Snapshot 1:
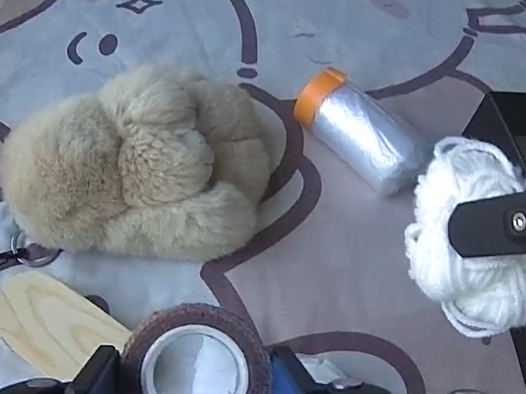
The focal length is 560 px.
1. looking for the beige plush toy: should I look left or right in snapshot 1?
Left
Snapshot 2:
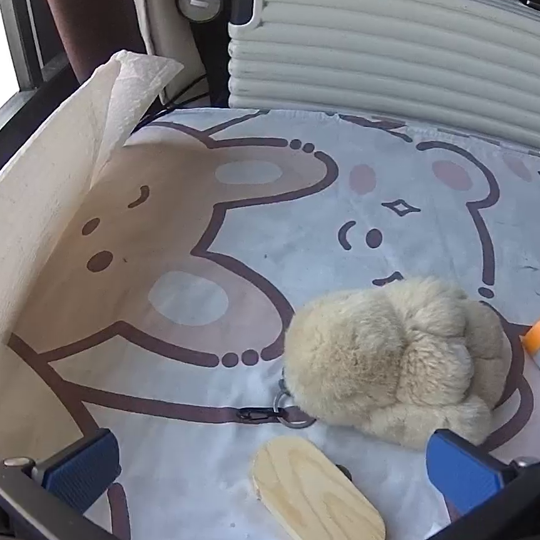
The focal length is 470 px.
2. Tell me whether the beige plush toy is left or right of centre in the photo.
Right
